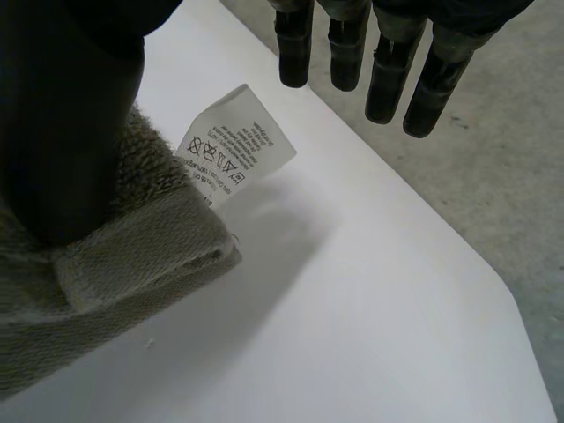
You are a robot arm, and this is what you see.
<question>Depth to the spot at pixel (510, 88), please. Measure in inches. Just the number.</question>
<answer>17.3</answer>
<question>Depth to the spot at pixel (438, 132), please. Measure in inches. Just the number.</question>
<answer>19.3</answer>
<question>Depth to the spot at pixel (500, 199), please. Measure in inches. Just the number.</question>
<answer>19.1</answer>
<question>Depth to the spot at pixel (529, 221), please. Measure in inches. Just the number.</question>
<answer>18.9</answer>
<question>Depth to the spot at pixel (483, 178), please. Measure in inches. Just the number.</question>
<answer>19.1</answer>
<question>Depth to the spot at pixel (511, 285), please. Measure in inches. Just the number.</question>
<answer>20.4</answer>
